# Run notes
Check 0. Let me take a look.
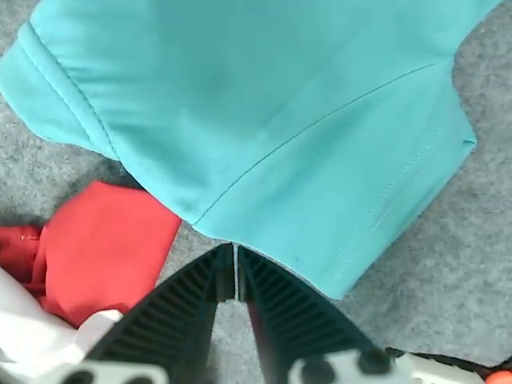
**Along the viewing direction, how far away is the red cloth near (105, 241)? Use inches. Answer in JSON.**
{"estimate_in": 7.3}

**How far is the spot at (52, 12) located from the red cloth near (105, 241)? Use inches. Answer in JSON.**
{"estimate_in": 4.2}

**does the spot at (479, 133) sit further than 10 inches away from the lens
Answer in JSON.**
{"estimate": false}

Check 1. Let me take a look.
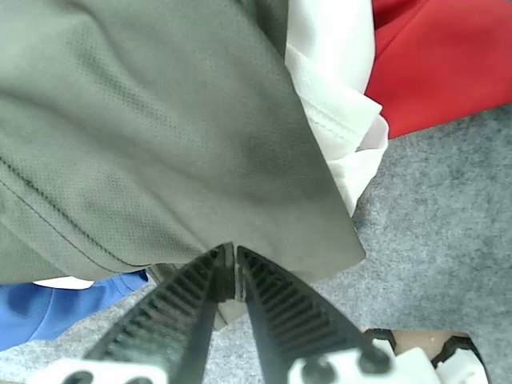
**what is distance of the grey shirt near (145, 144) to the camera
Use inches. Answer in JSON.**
{"estimate_in": 5.3}

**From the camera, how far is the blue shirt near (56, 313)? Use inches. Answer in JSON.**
{"estimate_in": 7.6}

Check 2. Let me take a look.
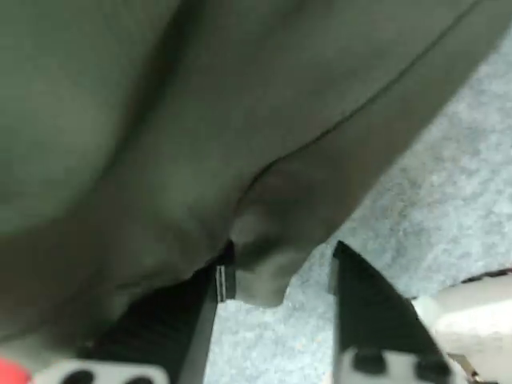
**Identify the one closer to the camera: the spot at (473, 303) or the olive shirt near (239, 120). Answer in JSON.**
{"estimate": "olive shirt near (239, 120)"}

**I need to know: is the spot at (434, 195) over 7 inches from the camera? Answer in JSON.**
{"estimate": false}

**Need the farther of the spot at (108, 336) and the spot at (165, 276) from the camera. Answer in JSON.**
{"estimate": "spot at (165, 276)"}

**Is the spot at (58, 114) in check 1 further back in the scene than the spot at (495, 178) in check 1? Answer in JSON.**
{"estimate": false}

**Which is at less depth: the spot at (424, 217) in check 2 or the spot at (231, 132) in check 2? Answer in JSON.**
{"estimate": "spot at (231, 132) in check 2"}

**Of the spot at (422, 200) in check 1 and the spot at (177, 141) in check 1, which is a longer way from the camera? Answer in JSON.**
{"estimate": "spot at (422, 200) in check 1"}

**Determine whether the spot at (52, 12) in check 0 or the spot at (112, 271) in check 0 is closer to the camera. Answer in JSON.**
{"estimate": "spot at (52, 12) in check 0"}

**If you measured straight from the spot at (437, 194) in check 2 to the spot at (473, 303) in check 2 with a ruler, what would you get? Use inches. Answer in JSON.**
{"estimate_in": 2.4}

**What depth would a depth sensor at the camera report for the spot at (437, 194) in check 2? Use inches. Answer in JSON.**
{"estimate_in": 5.3}

